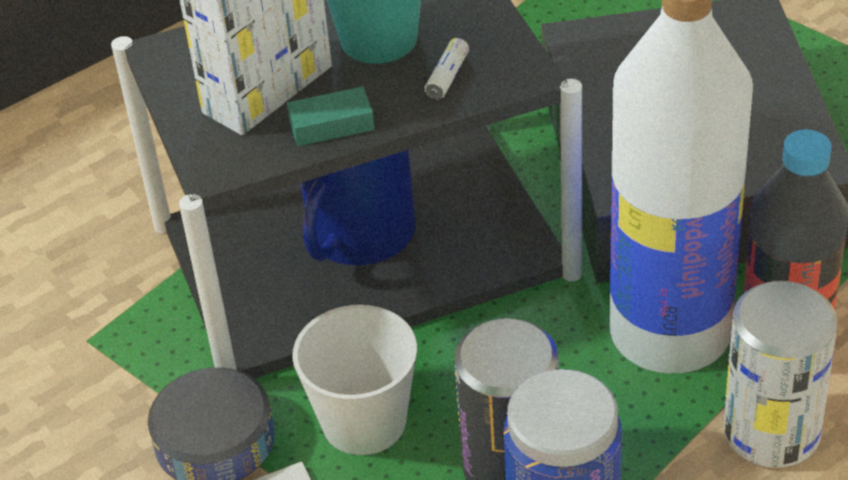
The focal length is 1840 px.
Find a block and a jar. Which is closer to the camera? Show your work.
Block: pixel (330, 116), depth ≈ 122.2 cm
Jar: pixel (562, 429), depth ≈ 109.7 cm
Comparison: 109.7 < 122.2
Closer to the camera: jar
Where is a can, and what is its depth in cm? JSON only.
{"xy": [493, 386], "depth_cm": 115.3}
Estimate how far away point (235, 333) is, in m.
1.346
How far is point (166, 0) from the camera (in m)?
1.704
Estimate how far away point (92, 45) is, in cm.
167.8
